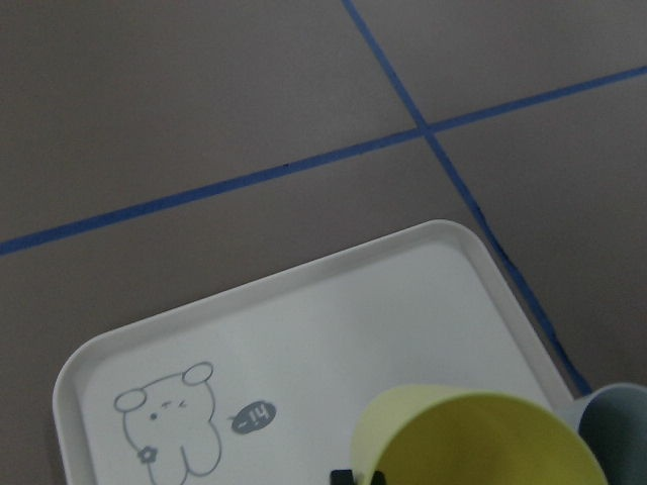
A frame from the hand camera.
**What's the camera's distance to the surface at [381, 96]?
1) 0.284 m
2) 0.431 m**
2

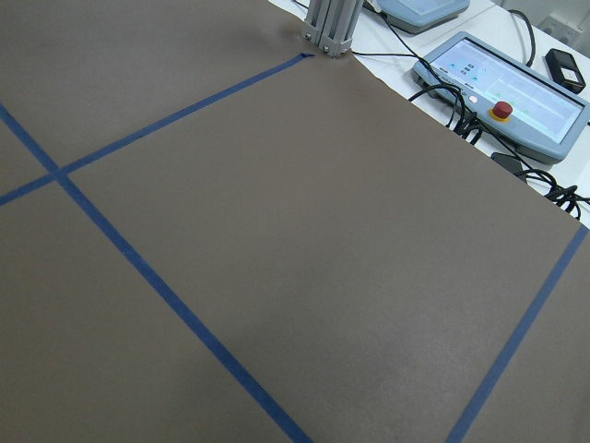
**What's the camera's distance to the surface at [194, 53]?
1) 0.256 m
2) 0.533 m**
2

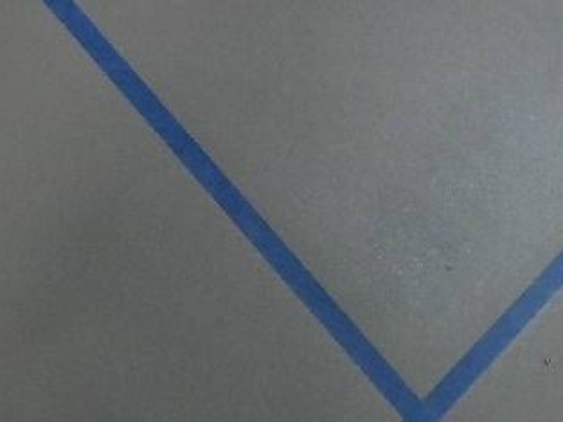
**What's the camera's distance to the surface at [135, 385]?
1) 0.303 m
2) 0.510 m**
1

